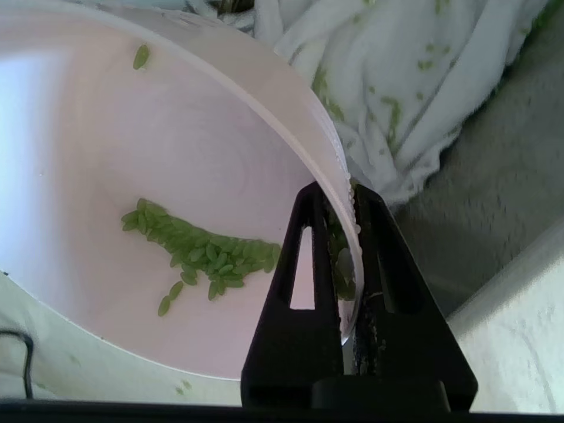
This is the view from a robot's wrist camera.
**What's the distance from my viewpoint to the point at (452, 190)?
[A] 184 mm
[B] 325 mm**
B

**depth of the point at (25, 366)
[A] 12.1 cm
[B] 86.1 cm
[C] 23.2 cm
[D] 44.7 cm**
D

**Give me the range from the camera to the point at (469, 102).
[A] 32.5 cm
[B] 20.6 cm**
A

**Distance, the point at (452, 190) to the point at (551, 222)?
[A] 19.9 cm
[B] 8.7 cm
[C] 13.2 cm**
C

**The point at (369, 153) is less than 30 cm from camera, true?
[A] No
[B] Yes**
A

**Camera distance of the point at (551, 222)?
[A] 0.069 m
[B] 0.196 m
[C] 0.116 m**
B

